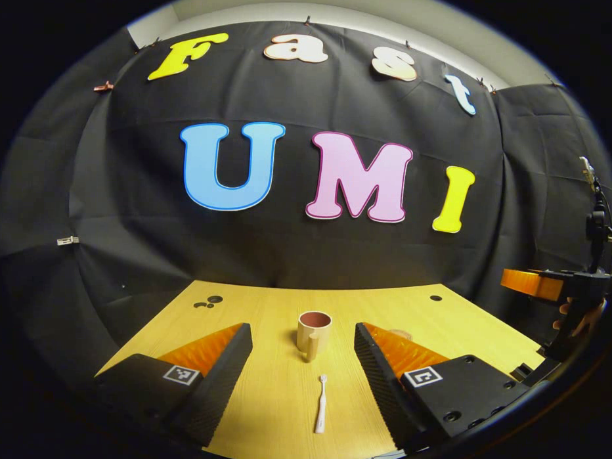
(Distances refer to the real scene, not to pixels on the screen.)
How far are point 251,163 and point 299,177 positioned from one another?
0.149 meters

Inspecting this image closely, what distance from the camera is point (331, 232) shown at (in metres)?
0.673

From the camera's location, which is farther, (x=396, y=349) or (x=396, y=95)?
(x=396, y=95)

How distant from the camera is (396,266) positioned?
0.743 m

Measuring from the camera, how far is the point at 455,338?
0.395 meters

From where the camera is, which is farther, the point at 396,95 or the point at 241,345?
the point at 396,95

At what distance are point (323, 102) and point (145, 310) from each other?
996 mm

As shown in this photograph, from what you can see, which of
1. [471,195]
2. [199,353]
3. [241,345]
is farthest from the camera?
[471,195]

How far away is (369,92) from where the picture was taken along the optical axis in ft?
1.775

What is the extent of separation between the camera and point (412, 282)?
77.6 centimetres

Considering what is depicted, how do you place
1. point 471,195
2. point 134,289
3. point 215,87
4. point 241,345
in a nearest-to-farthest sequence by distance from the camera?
1. point 241,345
2. point 215,87
3. point 134,289
4. point 471,195

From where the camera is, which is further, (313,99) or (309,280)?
(309,280)

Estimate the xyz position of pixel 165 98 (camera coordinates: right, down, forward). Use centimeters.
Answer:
(-48.3, -51.5, 46.0)

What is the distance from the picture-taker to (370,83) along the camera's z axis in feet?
1.735

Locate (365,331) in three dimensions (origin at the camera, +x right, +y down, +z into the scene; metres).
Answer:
(0.041, 0.079, 0.124)

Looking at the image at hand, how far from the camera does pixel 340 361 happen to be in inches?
14.87

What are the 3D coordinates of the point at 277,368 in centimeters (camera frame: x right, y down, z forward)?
(-5.9, 32.6, 34.3)

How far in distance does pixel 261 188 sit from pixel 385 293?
0.624 metres

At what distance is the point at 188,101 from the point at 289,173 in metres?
0.455

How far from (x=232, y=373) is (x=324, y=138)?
25.27 inches

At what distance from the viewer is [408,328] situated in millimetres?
496

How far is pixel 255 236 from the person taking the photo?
655mm

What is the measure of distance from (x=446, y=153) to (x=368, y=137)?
1.109 feet
